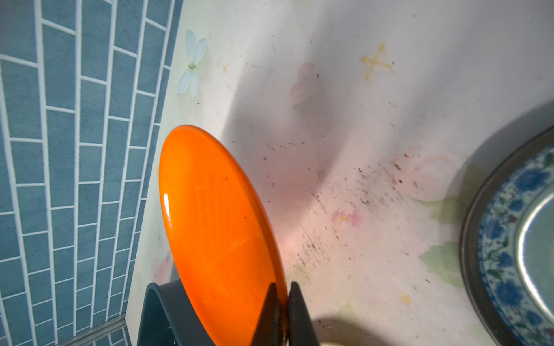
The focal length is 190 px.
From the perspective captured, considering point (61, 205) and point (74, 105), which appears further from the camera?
point (61, 205)

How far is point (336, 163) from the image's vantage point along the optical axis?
0.181 meters

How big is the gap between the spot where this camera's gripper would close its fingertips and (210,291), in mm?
89

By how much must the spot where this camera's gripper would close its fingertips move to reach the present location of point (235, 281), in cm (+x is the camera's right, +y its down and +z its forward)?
(-3.1, 1.5, 4.1)

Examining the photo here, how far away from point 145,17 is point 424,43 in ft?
1.511

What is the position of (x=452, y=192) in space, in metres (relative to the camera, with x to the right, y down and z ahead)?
(0.114, 0.007, 0.130)

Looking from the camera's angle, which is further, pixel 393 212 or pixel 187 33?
pixel 187 33

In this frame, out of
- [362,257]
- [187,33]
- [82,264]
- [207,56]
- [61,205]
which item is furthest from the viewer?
[82,264]

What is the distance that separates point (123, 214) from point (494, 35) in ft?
2.412

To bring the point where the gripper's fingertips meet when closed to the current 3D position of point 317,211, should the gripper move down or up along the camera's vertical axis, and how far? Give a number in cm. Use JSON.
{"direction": "up", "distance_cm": 2.2}

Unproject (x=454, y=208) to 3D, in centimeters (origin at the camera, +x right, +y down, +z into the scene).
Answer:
(11.5, 1.7, 13.0)

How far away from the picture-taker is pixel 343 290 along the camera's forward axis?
7.13 inches

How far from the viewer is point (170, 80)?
0.406 metres

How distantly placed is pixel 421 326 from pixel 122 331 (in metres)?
1.050

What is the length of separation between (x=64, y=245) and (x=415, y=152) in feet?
2.463

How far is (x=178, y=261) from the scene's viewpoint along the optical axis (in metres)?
0.175

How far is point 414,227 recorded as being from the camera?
0.144m

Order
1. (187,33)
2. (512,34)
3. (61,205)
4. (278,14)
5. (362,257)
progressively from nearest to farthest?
(512,34) → (362,257) → (278,14) → (187,33) → (61,205)

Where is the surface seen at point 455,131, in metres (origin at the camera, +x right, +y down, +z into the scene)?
(0.114, -0.031, 0.128)

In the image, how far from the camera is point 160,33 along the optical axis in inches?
15.17

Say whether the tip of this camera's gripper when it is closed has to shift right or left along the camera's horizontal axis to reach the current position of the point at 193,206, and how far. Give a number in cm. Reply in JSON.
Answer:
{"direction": "left", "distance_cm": 7.0}

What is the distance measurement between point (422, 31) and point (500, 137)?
0.084 metres

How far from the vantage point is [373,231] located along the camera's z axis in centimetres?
16.2

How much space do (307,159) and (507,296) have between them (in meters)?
0.160

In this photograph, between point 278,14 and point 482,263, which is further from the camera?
point 278,14

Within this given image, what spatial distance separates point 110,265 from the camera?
61.0 centimetres

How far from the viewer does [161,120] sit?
1.461ft
